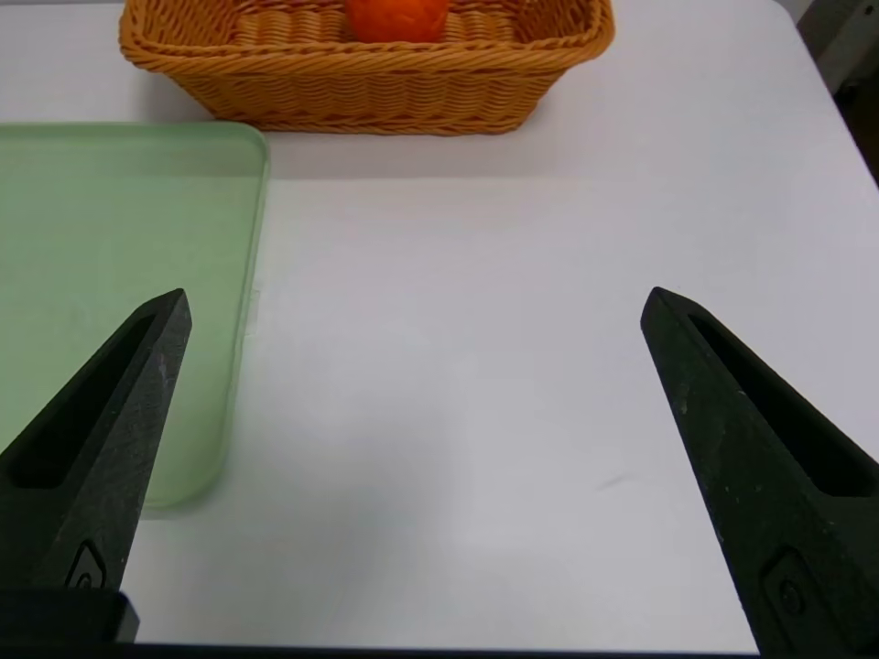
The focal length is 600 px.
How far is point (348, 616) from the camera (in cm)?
27.5
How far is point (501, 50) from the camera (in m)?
0.33
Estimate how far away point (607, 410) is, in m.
0.32
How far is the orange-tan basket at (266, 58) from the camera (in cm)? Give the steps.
Actual size ~ 24.6 cm
Opposite edges: (140, 67), (569, 67)
Apparent size = 569 - 140 = 429 px
Distance = focal length * actual size / apparent size = 600 * 24.6 / 429 = 34.4 cm
